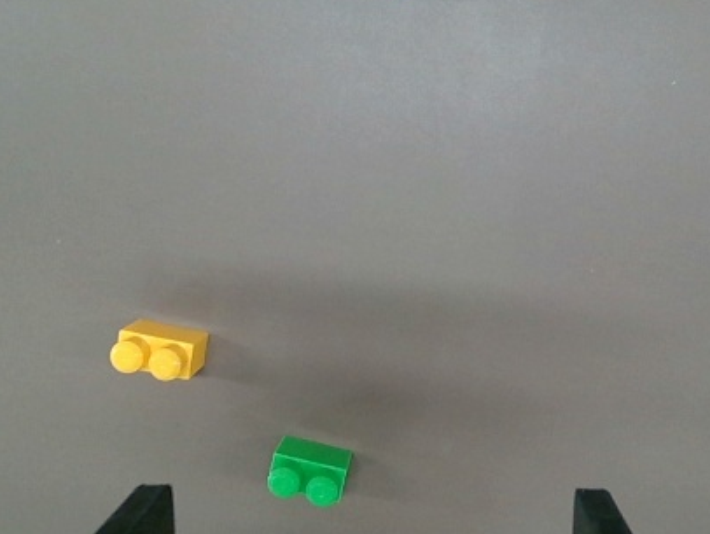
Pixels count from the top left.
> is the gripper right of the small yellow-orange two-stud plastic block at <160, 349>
yes
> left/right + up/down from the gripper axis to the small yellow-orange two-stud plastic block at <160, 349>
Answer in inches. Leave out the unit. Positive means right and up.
[-7.8, -2.1]
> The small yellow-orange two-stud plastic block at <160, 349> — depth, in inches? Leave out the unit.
21.3
